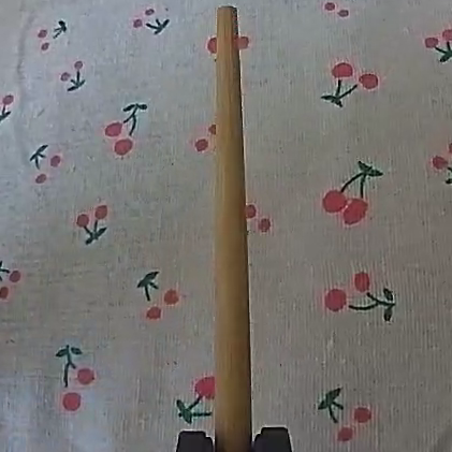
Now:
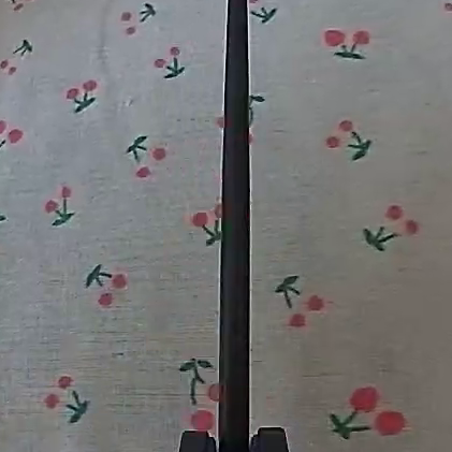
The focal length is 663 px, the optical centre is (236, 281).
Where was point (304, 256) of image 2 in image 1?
[164, 252]
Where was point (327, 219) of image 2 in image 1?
[189, 218]
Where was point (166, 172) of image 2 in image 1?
[60, 177]
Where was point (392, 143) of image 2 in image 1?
[254, 144]
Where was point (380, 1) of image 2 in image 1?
[263, 5]
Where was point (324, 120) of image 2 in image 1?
[196, 124]
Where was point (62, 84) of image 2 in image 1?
out of view
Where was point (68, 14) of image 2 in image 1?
out of view
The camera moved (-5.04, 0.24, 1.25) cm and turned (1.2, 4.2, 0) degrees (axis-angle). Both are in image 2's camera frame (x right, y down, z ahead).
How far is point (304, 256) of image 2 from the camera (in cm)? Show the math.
In image 1: (164, 252)
Lens distortion: small
Without the rotation = (164, 252) rotated by (-1.2, -4.2, 0) degrees = (114, 266)
Parallax in x = 114 − 304 = -190 px
Pixels from centre = 114 − 236 = -122 px
Depth = (focal length × move right − pixels from centre × move ahead) ÷ parallax = (663 × (-5.04) − (-122) × 1.25) ÷ (-190) = (-3341.52 − (-152.5)) ÷ (-190) = -3189.02 ÷ (-190) = 16.8 cm
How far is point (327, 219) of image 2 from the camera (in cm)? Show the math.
In image 1: (189, 218)
Lens distortion: small
Without the rotation = (189, 218) rotated by (-1.2, -4.2, 0) degrees = (140, 232)
Parallax in x = 140 − 327 = -187 px
Pixels from centre = 140 − 236 = -96 px
Depth = (focal length × move right − pixels from centre × move ahead) ÷ parallax = (663 × (-5.04) − (-96) × 1.25) ÷ (-187) = (-3341.52 − (-120)) ÷ (-187) = -3221.52 ÷ (-187) = 17.2 cm
